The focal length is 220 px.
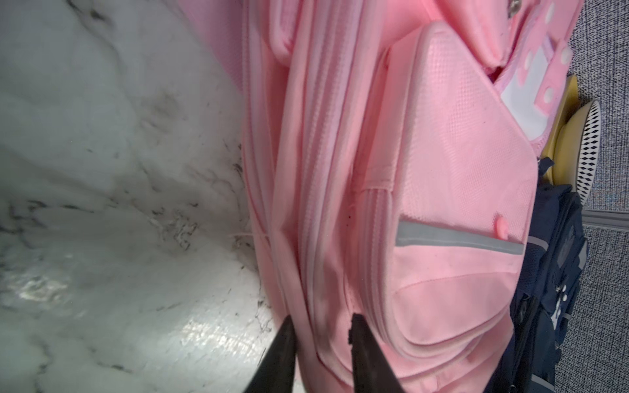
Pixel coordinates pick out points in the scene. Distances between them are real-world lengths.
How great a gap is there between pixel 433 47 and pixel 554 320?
0.65 metres

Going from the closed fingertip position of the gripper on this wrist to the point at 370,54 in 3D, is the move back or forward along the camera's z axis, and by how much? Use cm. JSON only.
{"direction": "back", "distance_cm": 1.8}

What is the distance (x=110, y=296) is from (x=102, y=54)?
88 millimetres

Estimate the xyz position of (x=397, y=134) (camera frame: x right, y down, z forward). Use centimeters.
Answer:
(3.1, -2.3, 8.7)

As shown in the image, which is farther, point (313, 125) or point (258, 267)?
point (258, 267)

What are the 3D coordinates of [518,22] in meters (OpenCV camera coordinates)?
(0.127, -0.104, 0.138)

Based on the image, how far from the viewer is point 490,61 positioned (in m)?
0.12

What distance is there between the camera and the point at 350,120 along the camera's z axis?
80 mm

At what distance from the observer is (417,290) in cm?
12.1

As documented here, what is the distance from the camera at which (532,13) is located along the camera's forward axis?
145 mm

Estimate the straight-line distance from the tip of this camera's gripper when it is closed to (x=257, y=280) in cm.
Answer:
4.5

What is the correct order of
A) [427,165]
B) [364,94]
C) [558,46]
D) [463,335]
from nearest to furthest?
[364,94], [427,165], [463,335], [558,46]

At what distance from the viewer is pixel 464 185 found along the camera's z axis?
0.13 metres

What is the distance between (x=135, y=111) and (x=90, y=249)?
0.175ft

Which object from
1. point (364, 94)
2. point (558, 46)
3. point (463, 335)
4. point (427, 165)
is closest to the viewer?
point (364, 94)

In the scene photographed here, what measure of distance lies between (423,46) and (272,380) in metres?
0.12

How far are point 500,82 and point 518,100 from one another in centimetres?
3.7

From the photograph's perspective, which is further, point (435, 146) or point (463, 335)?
point (463, 335)

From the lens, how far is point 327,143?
8.0 centimetres

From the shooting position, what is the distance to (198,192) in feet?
0.34

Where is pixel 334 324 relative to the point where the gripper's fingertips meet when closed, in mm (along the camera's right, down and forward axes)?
(7, 2, 2)

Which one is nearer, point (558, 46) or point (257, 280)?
point (257, 280)

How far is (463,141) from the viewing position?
4.76 inches

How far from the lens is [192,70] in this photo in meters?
0.10

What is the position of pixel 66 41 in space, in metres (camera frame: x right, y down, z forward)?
(-0.087, -0.051, 0.076)

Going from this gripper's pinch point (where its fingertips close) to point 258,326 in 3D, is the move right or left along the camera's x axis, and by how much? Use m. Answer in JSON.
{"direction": "left", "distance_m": 0.034}

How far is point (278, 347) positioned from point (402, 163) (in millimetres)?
77
